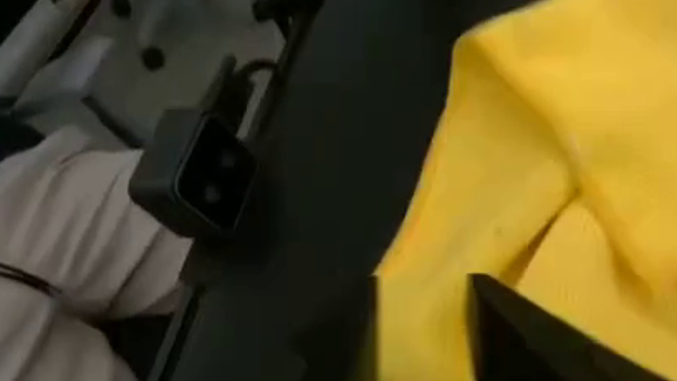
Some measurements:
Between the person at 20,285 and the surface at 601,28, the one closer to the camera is the surface at 601,28.
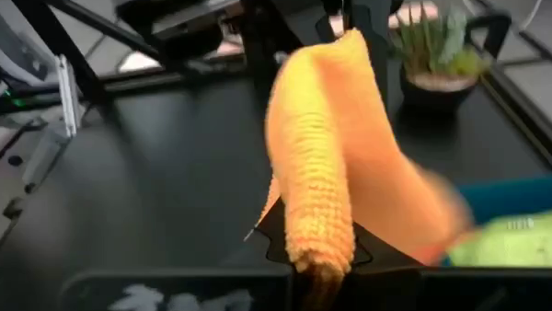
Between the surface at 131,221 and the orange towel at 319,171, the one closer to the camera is the orange towel at 319,171.
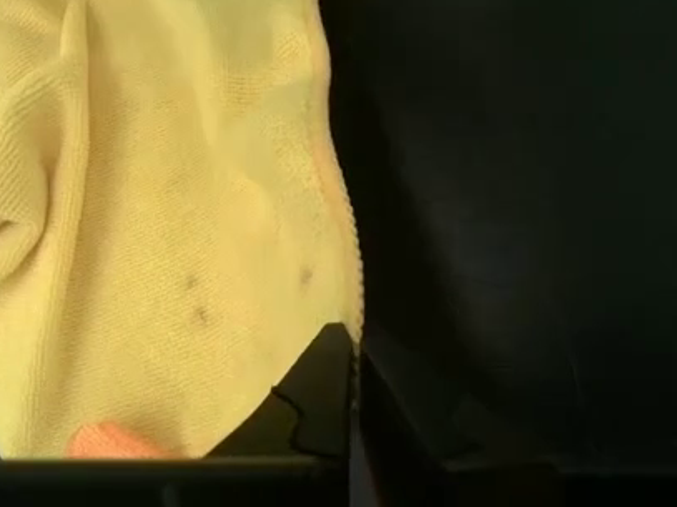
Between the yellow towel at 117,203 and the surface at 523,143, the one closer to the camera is the surface at 523,143.
